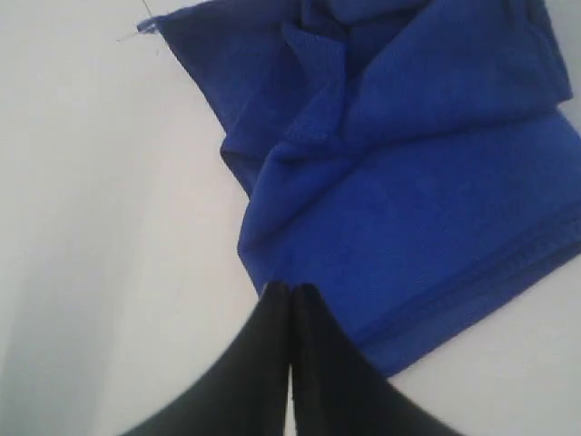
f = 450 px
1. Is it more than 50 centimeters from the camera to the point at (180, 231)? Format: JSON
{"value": false}
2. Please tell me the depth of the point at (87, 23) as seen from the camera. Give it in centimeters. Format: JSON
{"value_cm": 41.2}
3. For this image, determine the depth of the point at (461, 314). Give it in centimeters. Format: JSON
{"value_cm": 21.4}
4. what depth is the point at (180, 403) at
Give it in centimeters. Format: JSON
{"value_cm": 6.6}
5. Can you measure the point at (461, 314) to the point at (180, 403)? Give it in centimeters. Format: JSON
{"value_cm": 18.0}
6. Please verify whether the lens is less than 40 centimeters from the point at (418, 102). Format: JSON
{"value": true}
